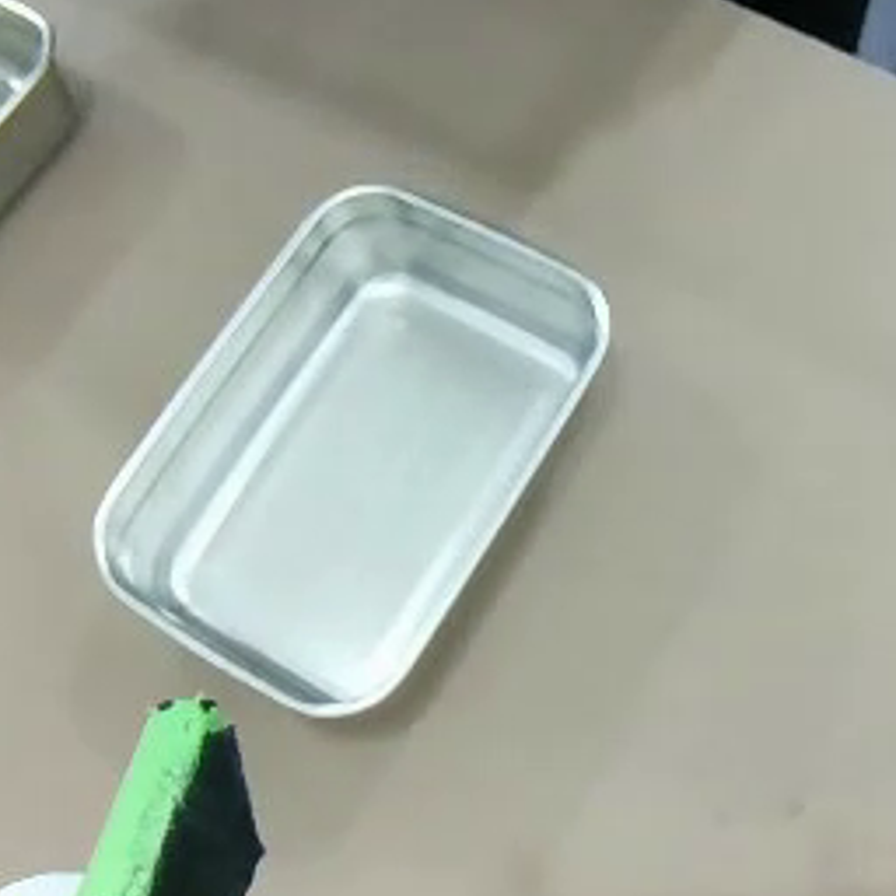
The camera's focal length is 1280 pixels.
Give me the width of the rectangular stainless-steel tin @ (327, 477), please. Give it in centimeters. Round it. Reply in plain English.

The rectangular stainless-steel tin @ (327, 477) is approximately 13 centimeters in width.

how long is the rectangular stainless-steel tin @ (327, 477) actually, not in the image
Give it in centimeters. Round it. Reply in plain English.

The object referred to as the rectangular stainless-steel tin @ (327, 477) is roughly 19 centimeters long.

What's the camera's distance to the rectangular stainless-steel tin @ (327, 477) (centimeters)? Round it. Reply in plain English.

The rectangular stainless-steel tin @ (327, 477) has a depth from the camera of 49 centimeters.

